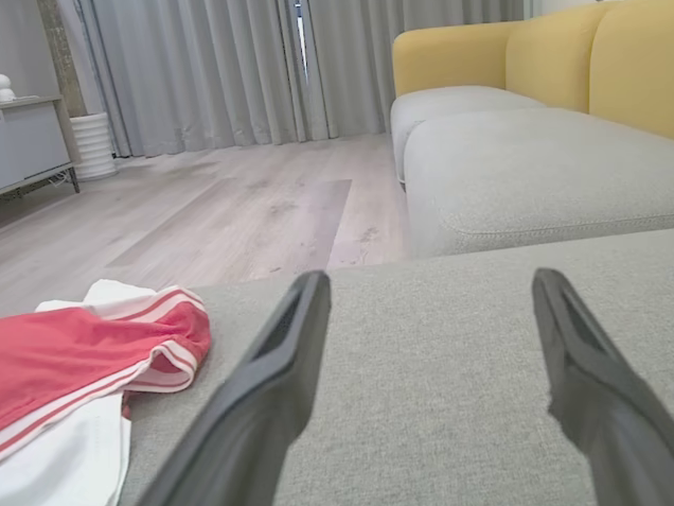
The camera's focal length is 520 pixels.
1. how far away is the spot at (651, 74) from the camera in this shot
around 1.14 m
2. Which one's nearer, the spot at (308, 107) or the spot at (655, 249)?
the spot at (655, 249)
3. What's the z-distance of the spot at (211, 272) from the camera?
around 1.61 m
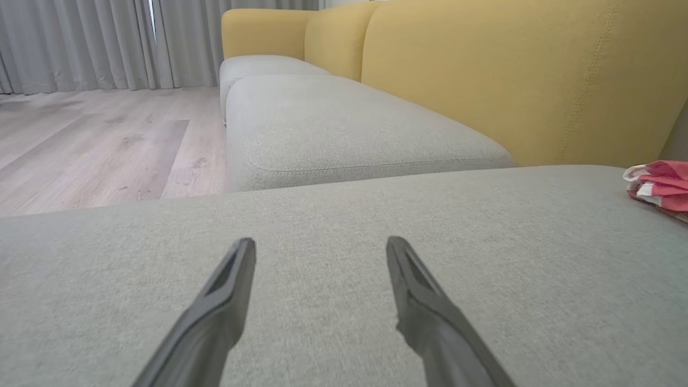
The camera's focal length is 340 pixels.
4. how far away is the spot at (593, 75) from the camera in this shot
around 0.63 m
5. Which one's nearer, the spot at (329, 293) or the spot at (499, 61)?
the spot at (329, 293)
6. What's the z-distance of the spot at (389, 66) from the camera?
around 1.33 m
